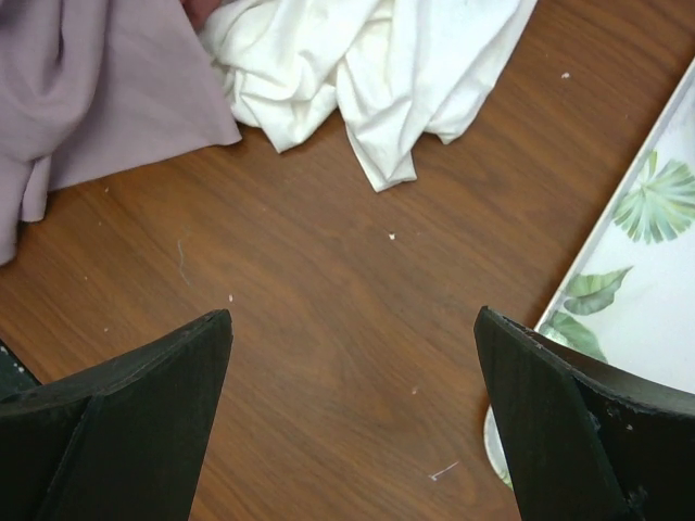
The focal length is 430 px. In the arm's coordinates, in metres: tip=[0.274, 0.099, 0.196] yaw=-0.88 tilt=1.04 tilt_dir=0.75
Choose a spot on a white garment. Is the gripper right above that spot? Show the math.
White garment: pixel (408, 67)
Going straight down, the gripper lands at: (379, 329)
Error right in the picture: about 0.025 m
Error up in the picture: about 0.189 m
Picture right, in the arm's axes = (cos(yaw), sin(yaw)) = (cos(-0.88), sin(-0.88)) = (0.637, -0.771)
Picture up, in the arm's axes = (-sin(yaw), cos(yaw)) = (0.771, 0.637)
Move = error right * picture right + error up * picture up = 0.025 * (0.637, -0.771) + 0.189 * (0.771, 0.637) = (0.162, 0.101) m
New position = tip + move = (0.274, 0.099) + (0.162, 0.101) = (0.436, 0.200) m
Length of the move = sqrt(0.162^2 + 0.101^2) = 0.191 m
Lined up (within 0.02 m)? 0.191 >= 0.02, so no
